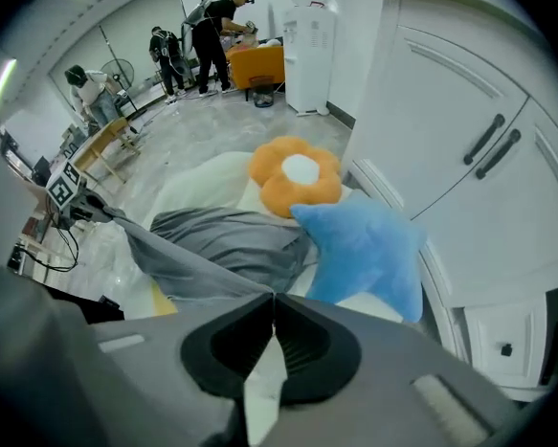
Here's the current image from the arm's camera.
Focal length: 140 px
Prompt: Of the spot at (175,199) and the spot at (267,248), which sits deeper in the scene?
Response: Looks like the spot at (175,199).

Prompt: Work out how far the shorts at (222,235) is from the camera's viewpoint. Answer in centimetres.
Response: Its depth is about 33.8 cm.

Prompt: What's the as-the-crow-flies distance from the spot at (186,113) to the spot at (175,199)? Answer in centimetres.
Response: Estimated: 170.7 cm.

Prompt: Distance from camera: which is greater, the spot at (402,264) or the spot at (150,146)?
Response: The spot at (150,146) is further.

